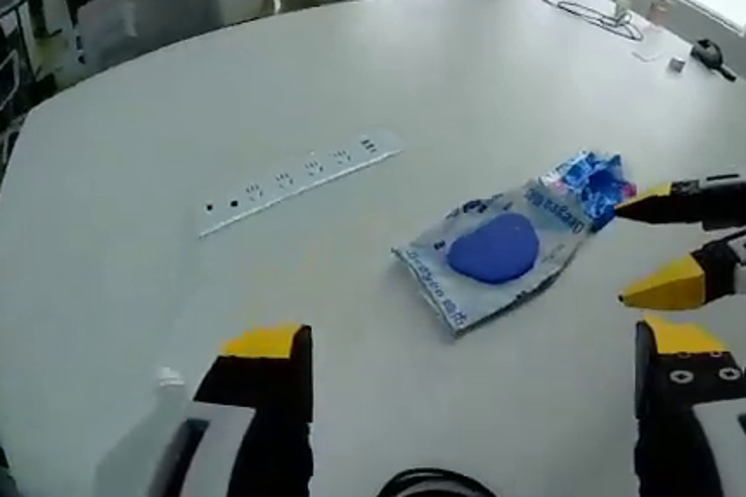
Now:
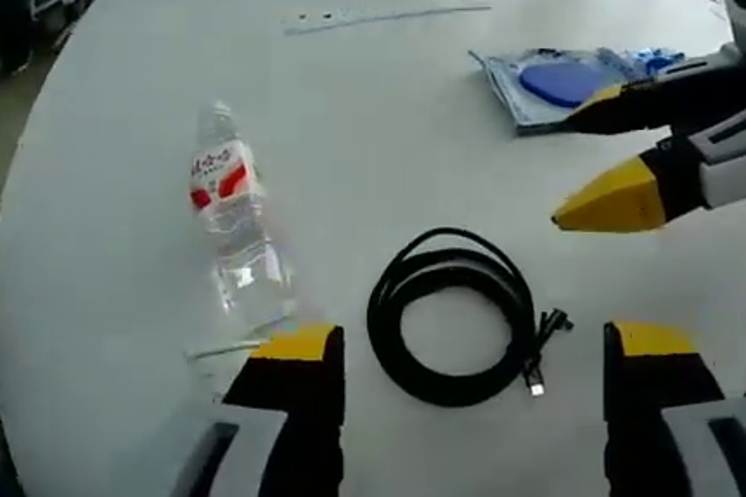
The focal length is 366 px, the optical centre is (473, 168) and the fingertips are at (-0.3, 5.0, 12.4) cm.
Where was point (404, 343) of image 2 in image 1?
out of view
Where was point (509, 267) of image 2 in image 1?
[474, 484]
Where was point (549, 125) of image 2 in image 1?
[490, 317]
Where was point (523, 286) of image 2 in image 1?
[489, 494]
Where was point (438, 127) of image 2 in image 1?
[375, 346]
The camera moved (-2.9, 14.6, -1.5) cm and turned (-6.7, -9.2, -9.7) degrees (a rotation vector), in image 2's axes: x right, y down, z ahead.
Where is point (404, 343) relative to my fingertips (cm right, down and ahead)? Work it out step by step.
In image 1: out of view, so can't triangulate
Estimated depth ≈ 20.5 cm
Right of the camera ≈ -4.3 cm
Down from the camera ≈ 10.9 cm
Offset = (right, down, depth) - fingertips = (-4.3, 10.9, 20.5) - (-0.3, 5.0, 12.4) = (-4.0, 5.9, 8.1) cm
Would the fingertips close on that exact spot? no
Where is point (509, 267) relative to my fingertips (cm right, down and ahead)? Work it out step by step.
In image 1: (474, 484)
Lens distortion: too large to triangulate
Estimated depth ≈ 24.9 cm
Right of the camera ≈ 2.5 cm
Down from the camera ≈ 6.9 cm
Offset = (right, down, depth) - fingertips = (2.5, 6.9, 24.9) - (-0.3, 5.0, 12.4) = (2.8, 1.9, 12.5) cm
Would the fingertips close on that exact spot? no
